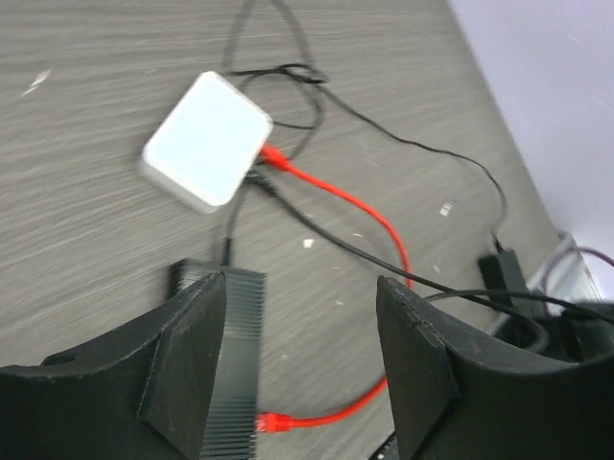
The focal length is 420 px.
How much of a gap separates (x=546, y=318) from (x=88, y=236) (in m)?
0.502

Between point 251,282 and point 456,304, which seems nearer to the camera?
point 251,282

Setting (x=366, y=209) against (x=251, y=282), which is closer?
(x=251, y=282)

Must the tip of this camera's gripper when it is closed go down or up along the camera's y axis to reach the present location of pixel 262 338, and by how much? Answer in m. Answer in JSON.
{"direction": "down", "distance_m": 0.060}

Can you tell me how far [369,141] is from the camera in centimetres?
47.7

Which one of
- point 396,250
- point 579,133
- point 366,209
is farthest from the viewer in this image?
point 579,133

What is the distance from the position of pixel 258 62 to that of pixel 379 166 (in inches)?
6.80

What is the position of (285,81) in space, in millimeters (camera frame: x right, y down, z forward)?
(-22, -151, 422)

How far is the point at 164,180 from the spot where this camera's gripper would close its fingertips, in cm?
19.5

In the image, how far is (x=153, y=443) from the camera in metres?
0.079

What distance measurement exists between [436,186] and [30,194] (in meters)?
0.440

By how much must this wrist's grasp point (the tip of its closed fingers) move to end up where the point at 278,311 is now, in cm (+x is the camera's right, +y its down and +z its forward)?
(-2.1, 4.9, 19.5)

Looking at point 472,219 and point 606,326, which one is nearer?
point 606,326

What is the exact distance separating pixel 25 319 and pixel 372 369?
0.280 meters

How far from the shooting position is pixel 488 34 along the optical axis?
2.341 feet

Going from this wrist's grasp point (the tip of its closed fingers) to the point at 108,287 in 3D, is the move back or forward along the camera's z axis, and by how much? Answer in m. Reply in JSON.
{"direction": "forward", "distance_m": 0.123}

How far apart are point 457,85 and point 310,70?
305 millimetres

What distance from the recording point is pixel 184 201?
321 millimetres

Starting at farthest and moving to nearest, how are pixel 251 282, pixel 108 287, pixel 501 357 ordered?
1. pixel 251 282
2. pixel 108 287
3. pixel 501 357

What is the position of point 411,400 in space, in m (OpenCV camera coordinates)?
(0.025, 0.040, 0.098)

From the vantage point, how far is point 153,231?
11.82 inches

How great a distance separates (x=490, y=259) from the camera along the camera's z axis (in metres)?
0.528

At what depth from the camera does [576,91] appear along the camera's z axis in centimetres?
65.5

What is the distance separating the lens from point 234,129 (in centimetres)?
33.8

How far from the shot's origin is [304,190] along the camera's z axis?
397mm

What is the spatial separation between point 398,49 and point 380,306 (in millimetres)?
525

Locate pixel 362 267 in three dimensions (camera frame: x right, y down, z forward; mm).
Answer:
(55, 38, 414)
